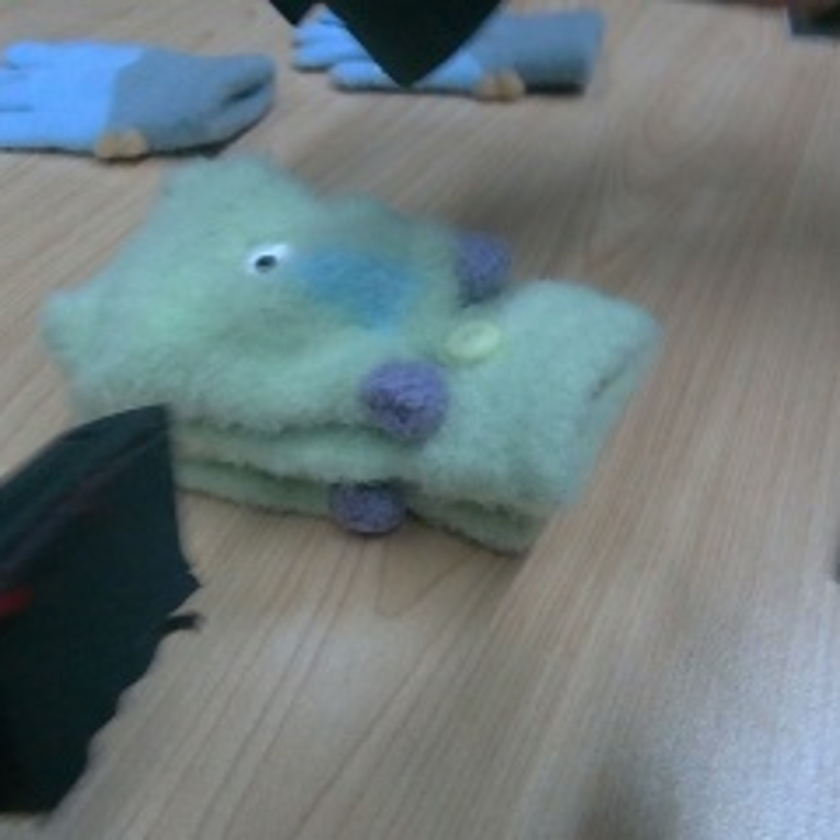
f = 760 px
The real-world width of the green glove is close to 67 millimetres.
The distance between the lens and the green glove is 145 millimetres.
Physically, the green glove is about 108 millimetres in length.
